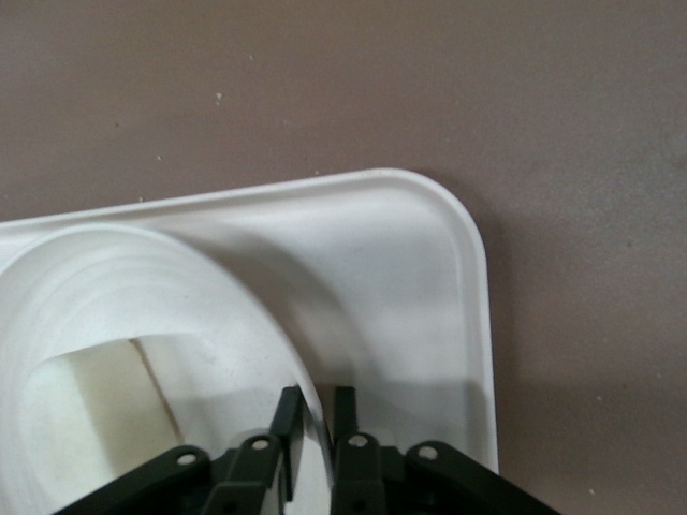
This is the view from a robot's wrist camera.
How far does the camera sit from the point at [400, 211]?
about 138mm

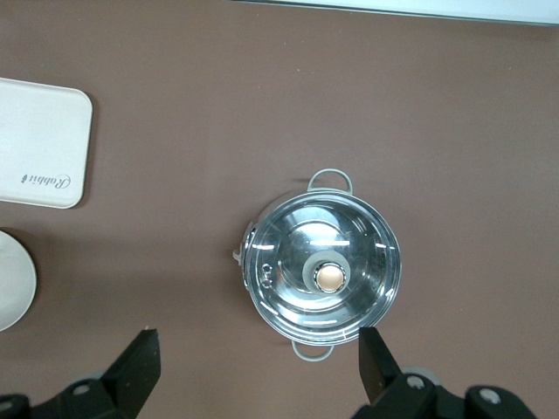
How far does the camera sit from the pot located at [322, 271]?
about 489mm

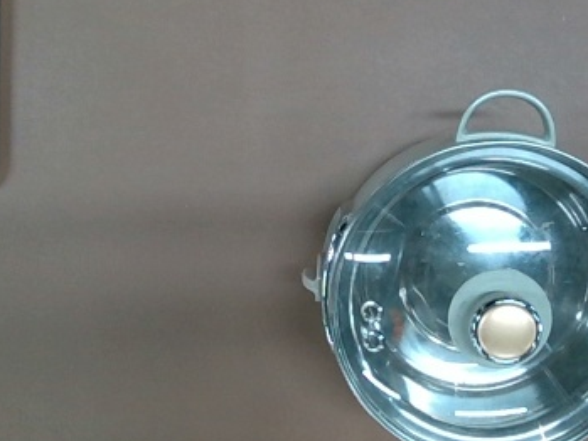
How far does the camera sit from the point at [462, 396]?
about 536mm

